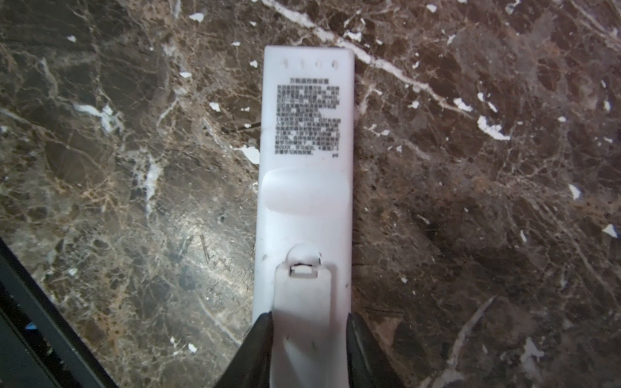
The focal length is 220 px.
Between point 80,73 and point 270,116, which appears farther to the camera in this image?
point 80,73

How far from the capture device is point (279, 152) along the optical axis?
0.356ft

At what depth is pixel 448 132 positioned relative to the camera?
12.9cm

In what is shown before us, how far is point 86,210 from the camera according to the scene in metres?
0.125

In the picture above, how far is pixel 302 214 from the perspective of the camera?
105 millimetres

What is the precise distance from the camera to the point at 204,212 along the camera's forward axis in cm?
12.5

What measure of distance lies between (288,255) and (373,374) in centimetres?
5.5

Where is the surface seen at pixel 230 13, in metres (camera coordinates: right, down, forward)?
(-0.048, -0.108, 0.134)

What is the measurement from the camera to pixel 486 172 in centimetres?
12.8

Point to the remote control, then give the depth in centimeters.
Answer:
[306, 187], 10.6 centimeters

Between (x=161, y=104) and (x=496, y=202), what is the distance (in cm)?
20.4

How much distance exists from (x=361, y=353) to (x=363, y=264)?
0.188 ft

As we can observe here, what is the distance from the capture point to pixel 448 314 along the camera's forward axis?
0.399 ft

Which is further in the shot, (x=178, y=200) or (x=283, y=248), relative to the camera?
(x=178, y=200)

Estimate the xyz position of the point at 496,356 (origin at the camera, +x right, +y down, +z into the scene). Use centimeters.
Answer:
(10.5, 8.0, 12.0)

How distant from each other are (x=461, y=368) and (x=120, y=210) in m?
0.209

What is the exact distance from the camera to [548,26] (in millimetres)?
135
